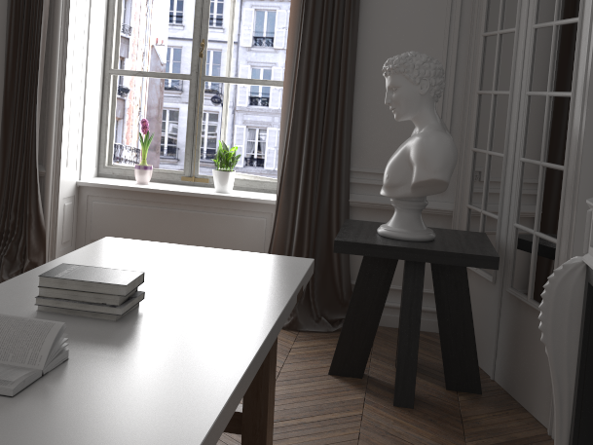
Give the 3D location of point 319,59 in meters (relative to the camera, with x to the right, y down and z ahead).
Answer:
(0.15, -1.01, 5.30)

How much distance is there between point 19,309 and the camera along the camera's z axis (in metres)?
2.44

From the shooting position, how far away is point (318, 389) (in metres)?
4.27

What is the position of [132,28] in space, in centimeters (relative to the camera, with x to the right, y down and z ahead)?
(-174, -205, 893)

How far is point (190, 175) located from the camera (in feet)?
20.6

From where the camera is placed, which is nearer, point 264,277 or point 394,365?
point 264,277

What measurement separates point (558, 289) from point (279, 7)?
6526mm

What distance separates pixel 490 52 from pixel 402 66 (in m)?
0.95

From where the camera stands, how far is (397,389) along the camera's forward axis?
4140mm

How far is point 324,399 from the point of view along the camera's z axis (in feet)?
13.6

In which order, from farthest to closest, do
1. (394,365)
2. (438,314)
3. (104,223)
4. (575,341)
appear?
(104,223)
(394,365)
(438,314)
(575,341)

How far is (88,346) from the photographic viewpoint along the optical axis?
217 cm

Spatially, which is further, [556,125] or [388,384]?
[388,384]

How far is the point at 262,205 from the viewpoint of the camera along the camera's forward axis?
593cm

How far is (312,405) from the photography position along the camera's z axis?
4047mm

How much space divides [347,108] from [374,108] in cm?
18

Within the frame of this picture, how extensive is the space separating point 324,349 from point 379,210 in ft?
3.34

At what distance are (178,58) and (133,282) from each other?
6.86 meters

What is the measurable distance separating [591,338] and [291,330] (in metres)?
2.61

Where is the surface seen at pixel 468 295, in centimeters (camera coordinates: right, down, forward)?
(85, 36, 436)

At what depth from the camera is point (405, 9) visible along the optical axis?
17.3 feet

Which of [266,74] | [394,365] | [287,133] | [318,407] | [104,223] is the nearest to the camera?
[318,407]

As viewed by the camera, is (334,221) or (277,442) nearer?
(277,442)
